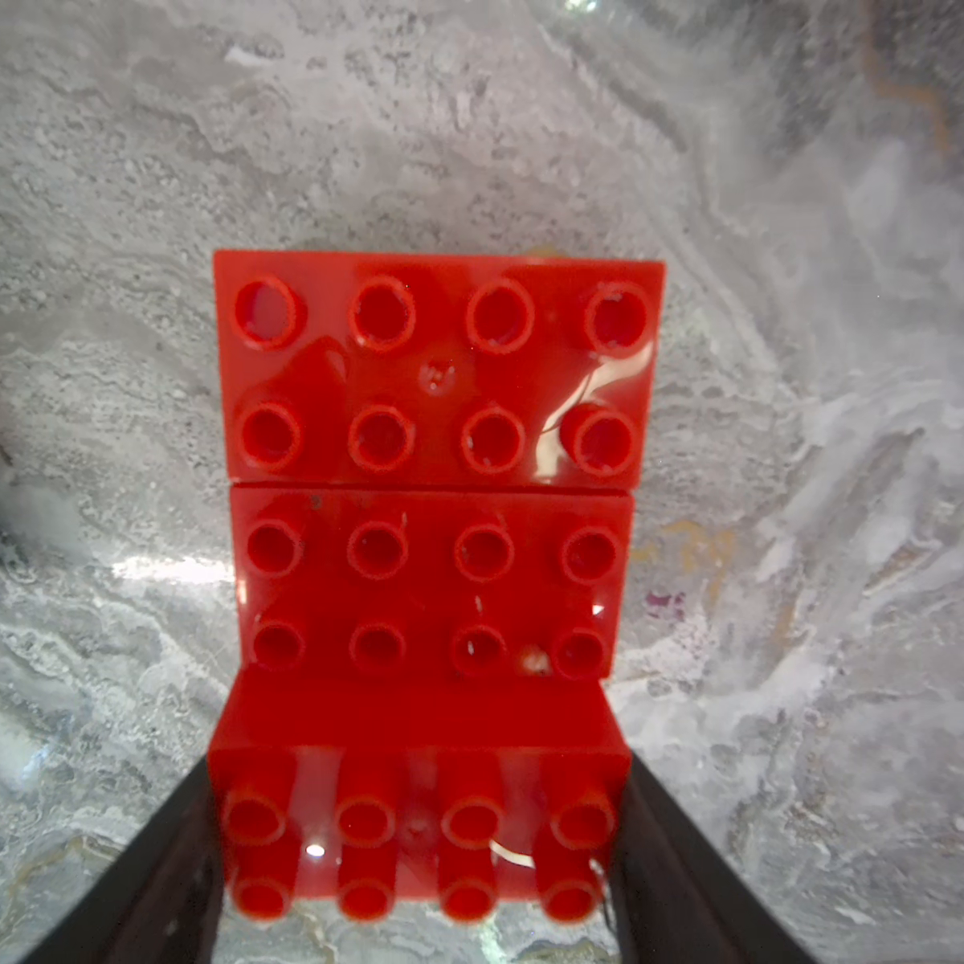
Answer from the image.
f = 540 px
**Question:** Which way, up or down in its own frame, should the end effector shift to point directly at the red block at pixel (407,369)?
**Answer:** up

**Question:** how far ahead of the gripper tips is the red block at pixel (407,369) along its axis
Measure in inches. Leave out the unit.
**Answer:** 0.5

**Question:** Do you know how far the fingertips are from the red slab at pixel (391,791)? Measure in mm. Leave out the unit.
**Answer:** 18

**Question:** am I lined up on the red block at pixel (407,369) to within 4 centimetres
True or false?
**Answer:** false

